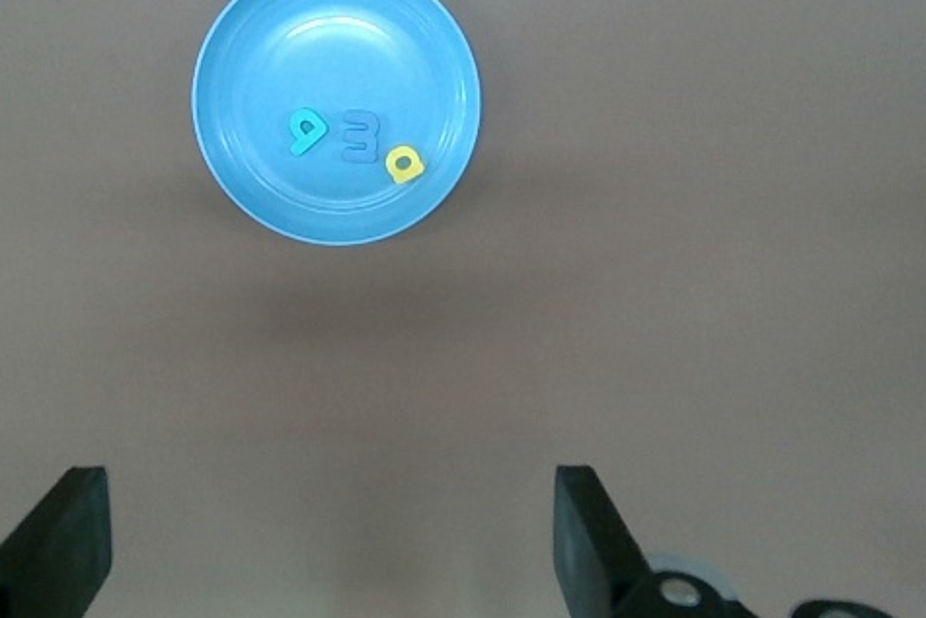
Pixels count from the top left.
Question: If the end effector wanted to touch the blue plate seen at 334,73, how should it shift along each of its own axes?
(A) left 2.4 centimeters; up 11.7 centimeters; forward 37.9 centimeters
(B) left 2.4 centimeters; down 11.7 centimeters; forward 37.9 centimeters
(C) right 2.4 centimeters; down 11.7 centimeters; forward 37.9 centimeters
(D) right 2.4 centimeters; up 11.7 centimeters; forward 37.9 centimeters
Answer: (A)

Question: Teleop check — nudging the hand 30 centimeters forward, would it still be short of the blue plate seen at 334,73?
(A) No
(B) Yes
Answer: (B)

